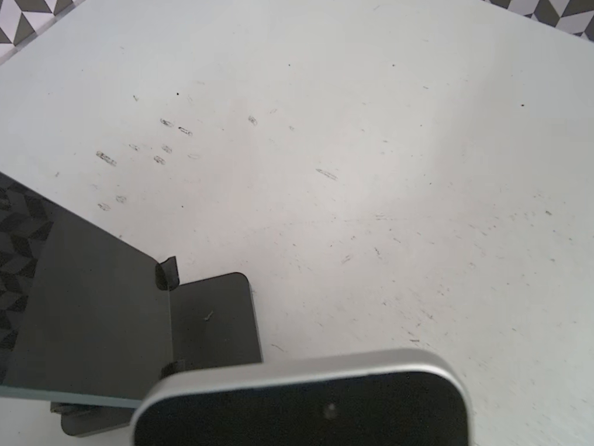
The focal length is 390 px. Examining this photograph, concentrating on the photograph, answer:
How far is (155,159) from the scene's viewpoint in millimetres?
306

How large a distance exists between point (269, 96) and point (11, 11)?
0.864ft

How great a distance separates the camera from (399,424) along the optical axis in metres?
0.079

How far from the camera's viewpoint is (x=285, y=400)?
8.1cm

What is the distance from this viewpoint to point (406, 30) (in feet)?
1.168

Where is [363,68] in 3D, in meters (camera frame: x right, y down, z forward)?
(0.057, -0.118, 0.339)

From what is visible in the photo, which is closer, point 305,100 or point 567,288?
point 567,288

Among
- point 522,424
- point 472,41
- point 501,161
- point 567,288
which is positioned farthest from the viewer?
point 472,41

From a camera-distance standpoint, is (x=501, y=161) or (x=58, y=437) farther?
(x=501, y=161)

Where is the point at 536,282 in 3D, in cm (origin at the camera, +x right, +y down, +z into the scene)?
(14.7, 3.5, 24.1)

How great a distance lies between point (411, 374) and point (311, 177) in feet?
0.720

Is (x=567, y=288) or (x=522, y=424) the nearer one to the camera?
(x=522, y=424)

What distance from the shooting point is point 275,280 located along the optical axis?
0.823ft

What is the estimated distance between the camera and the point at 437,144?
296 mm

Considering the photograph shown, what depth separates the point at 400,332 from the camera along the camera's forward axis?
0.757ft

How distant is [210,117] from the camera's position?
0.324m

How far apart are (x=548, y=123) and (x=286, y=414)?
306 millimetres

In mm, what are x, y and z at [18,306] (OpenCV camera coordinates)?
(-96, 28, 133)

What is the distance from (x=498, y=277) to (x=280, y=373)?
206mm

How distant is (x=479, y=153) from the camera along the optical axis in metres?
0.290

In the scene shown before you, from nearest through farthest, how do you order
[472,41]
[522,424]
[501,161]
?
[522,424]
[501,161]
[472,41]

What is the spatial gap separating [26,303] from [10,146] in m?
0.235

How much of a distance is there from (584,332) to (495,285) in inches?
2.06
